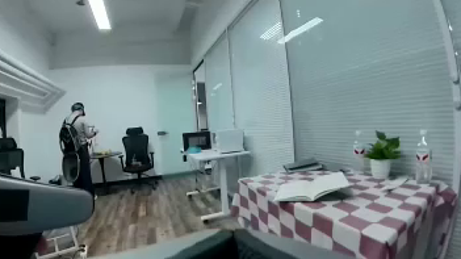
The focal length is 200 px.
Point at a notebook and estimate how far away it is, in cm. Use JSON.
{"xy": [315, 186], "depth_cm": 76.0}
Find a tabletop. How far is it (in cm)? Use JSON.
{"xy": [369, 218], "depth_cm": 49.5}
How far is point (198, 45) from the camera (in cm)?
367.2
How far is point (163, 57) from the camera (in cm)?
407.9
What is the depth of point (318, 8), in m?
1.184
